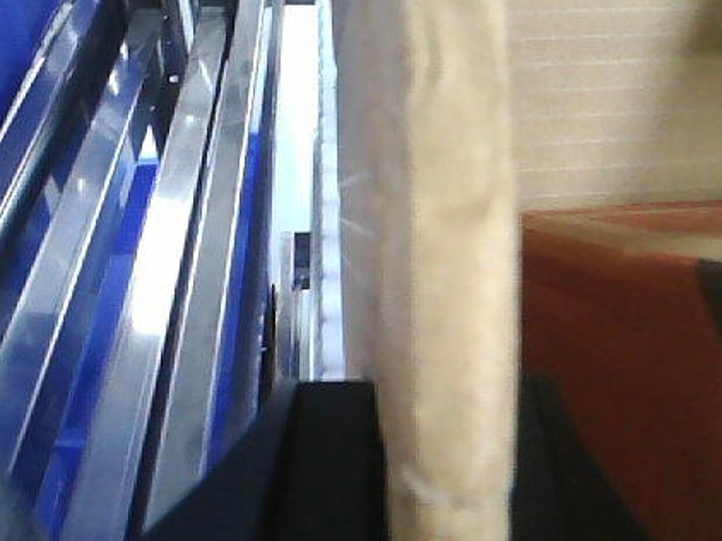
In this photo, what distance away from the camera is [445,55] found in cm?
8.7

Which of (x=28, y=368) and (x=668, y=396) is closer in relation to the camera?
(x=668, y=396)

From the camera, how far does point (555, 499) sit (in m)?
0.083

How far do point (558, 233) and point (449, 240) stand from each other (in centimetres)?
13.2

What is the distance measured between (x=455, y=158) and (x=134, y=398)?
15.25 inches

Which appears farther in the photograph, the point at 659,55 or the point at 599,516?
the point at 659,55

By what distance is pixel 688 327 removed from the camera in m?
0.148

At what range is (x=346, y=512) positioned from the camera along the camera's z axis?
8.5cm

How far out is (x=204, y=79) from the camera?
69.1 centimetres

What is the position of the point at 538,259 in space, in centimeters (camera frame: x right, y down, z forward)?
(4.5, -0.3, 21.5)

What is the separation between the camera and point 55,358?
0.489m

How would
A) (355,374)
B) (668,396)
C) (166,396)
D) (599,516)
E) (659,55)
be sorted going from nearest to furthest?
1. (599,516)
2. (355,374)
3. (668,396)
4. (659,55)
5. (166,396)

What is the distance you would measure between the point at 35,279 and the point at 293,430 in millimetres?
476

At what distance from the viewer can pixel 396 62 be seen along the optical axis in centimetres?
9.2

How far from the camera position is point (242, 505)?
82 millimetres

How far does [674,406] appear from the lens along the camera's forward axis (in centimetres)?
15.7

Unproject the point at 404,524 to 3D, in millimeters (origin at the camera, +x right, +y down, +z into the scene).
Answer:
(4, 25, 85)

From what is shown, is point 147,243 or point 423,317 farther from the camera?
point 147,243

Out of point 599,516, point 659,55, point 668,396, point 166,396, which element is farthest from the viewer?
point 166,396

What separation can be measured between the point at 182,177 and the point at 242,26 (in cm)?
21.7

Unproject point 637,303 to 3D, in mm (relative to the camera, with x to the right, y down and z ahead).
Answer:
(54, 7, 164)

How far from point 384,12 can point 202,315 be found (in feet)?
1.333

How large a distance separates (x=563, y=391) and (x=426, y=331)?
12.9 cm
